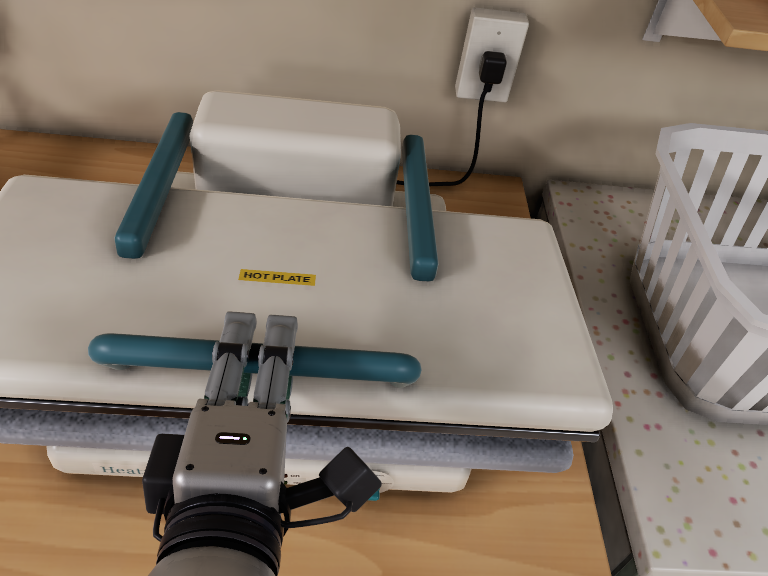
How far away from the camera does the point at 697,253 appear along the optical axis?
71.5cm

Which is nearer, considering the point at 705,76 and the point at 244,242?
the point at 244,242

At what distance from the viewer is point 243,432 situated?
377mm

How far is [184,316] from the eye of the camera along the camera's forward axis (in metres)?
0.575

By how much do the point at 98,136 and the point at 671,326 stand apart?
85.6cm

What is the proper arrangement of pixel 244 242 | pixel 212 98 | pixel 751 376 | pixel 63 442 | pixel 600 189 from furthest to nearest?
pixel 600 189 → pixel 751 376 → pixel 212 98 → pixel 244 242 → pixel 63 442

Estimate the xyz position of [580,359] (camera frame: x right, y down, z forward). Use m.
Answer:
(0.172, 0.063, 0.590)

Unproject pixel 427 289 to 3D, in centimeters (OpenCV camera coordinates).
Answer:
(4.1, 0.1, 63.8)

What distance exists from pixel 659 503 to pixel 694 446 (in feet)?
0.307

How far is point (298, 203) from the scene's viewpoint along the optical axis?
72.0 cm

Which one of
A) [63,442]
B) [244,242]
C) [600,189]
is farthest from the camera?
[600,189]

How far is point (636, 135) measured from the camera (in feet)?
3.314

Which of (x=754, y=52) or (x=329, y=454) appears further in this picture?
(x=754, y=52)

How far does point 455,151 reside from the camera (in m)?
1.030

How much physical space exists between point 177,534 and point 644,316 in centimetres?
70.2

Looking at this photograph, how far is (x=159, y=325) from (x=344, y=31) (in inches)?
20.10

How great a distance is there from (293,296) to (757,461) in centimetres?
55.2

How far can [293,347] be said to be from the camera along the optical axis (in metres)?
0.470

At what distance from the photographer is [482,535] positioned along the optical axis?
2.163 feet

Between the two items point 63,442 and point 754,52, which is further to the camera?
point 754,52

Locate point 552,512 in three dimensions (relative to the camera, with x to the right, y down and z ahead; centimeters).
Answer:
(17.1, 22.8, 68.4)

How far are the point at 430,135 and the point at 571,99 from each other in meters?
0.208

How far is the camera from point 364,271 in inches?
25.47
